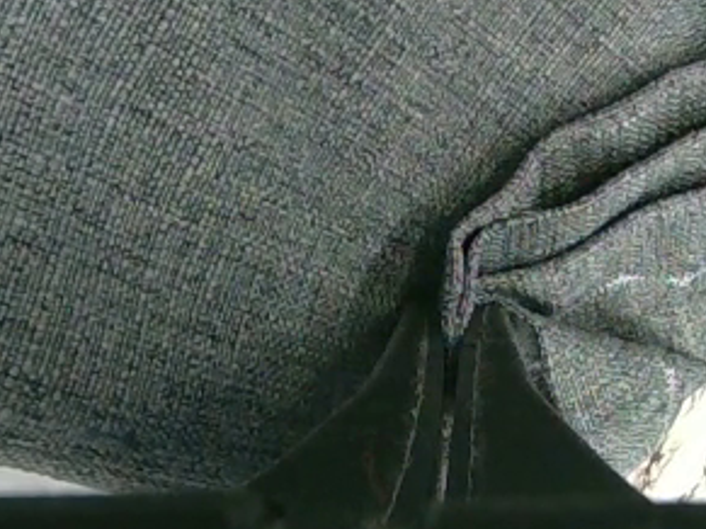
depth reading for pixel (x=190, y=413):
145 mm
far object pixel (x=578, y=450) vs pixel (x=399, y=350):
pixel (x=399, y=350)
distance from camera to pixel (x=146, y=61):
120 mm
pixel (x=350, y=345) camera depth:
150 mm
pixel (x=64, y=95) depth (from camera):
118 mm
dist pixel (x=578, y=450) to pixel (x=695, y=202):
77 mm
